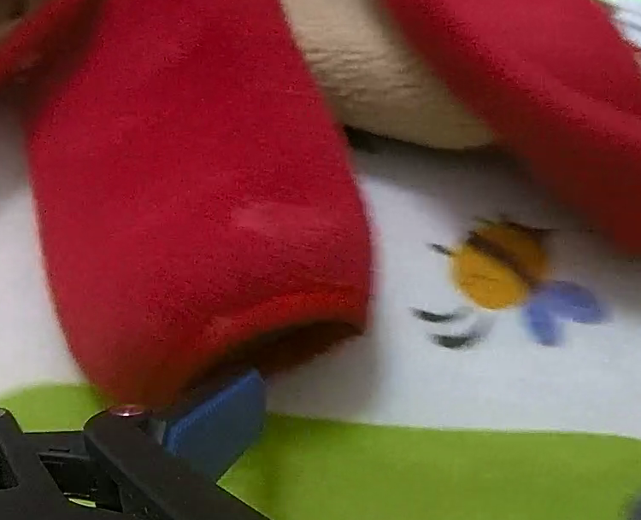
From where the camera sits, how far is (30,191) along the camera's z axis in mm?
237

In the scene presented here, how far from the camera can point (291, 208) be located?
178mm

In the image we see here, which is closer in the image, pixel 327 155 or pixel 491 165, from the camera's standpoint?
pixel 327 155

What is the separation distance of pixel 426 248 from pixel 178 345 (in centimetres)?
11.9

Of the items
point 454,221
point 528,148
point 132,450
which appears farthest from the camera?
point 454,221

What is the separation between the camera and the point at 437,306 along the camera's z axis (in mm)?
223

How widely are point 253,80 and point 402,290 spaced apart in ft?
0.295

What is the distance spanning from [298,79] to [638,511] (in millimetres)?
181

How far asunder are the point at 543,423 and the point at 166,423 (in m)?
0.130

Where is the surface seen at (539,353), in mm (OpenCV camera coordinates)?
(75, 33, 211)

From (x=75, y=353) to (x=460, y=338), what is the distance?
12.4 cm

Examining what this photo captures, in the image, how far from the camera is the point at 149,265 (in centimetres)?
16.4

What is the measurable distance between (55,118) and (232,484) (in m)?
0.155

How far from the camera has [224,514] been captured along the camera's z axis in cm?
7.5

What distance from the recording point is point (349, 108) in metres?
0.249

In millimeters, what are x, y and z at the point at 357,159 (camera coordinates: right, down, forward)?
(16, -43, 274)

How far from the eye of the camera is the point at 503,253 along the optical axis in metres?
0.246

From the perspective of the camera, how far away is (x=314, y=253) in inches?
6.70

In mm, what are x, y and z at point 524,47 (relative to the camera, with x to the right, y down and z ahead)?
(77, -83, 230)

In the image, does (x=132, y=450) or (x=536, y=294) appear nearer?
(x=132, y=450)

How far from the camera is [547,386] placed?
201 mm

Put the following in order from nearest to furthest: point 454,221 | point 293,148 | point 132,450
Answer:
point 132,450
point 293,148
point 454,221

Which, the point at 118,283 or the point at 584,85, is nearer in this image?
the point at 118,283
